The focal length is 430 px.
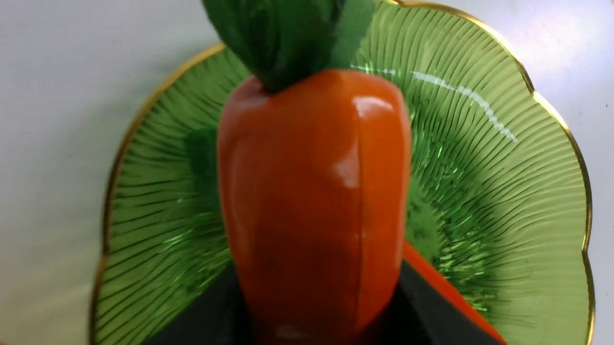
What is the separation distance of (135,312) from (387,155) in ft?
0.526

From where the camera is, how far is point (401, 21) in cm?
24.6

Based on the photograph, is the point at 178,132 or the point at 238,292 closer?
the point at 238,292

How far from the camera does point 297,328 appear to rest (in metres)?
0.090

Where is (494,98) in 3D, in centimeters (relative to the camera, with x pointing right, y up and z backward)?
(11.6, 5.0, -27.2)

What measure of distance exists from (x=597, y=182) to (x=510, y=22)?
14.6cm

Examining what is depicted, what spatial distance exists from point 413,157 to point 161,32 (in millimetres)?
167

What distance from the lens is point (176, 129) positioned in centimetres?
20.5

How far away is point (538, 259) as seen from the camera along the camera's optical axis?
273 millimetres

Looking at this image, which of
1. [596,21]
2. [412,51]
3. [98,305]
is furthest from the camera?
[596,21]

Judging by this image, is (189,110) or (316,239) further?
(189,110)

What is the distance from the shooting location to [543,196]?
277mm

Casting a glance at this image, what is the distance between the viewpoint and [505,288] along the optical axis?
0.911ft

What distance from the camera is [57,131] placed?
210 mm

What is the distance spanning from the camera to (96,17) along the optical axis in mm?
223

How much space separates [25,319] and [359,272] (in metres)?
0.182

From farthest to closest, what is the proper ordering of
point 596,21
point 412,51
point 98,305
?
point 596,21 → point 412,51 → point 98,305

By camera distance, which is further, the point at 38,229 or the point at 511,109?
the point at 511,109

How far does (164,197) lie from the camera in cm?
20.1

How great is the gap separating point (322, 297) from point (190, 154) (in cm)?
13.4

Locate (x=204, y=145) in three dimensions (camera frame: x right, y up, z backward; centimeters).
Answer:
(-4.8, 1.5, -20.0)

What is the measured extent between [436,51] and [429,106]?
34 millimetres

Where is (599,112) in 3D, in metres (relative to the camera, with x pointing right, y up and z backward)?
(0.241, 0.055, -0.360)
